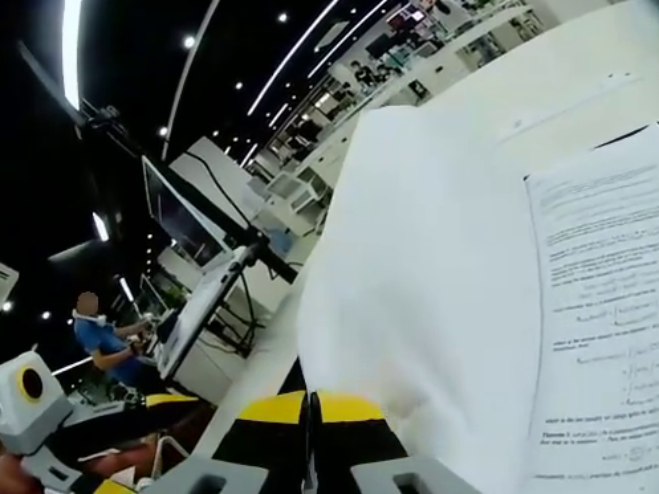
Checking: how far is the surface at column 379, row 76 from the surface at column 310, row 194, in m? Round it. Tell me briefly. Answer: Estimated: 3.4 m.
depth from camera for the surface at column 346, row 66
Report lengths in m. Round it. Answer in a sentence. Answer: Its depth is about 5.0 m.
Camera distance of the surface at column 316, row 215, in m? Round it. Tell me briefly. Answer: Looks like 3.5 m.
